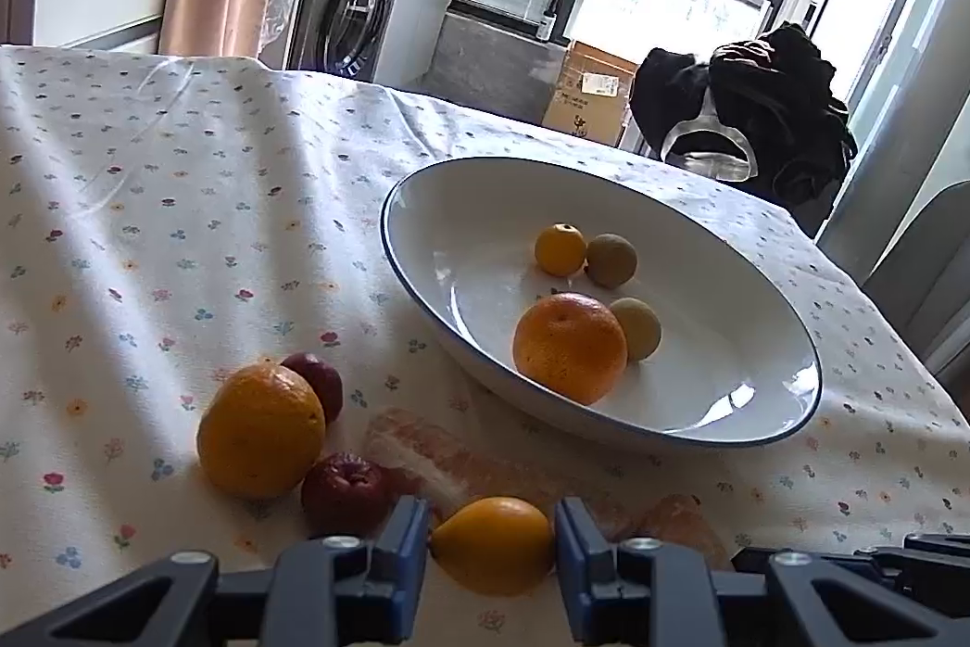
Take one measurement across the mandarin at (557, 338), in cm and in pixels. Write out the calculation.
Physical size ≈ 4.2 cm
Edge pixels: (520, 319), (622, 371)
Size in the image = √((622 - 520)² + (371 - 319)²) = 114 px
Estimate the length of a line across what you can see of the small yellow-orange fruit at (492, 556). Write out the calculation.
Physical size ≈ 2.0 cm
Edge pixels: (492, 497), (492, 595)
Size in the image = 595 - 497 = 98 px
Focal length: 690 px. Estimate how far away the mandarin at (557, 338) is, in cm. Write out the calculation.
Distance from the camera = focal length × physical size / size in the image = 690 × 4.2 / 114 = 25.4 cm
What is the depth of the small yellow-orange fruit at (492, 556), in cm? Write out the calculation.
Distance from the camera = focal length × physical size / size in the image = 690 × 2.0 / 98 = 14.1 cm
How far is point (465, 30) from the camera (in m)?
2.618
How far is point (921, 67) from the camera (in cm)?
106.6
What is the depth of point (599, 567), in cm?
10.6
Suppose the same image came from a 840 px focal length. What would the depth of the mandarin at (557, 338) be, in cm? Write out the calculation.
Distance from the camera = focal length × physical size / size in the image = 840 × 4.2 / 114 = 30.9 cm
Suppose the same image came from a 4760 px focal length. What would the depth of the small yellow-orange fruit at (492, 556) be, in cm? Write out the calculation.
Distance from the camera = focal length × physical size / size in the image = 4760 × 2.0 / 98 = 97.1 cm
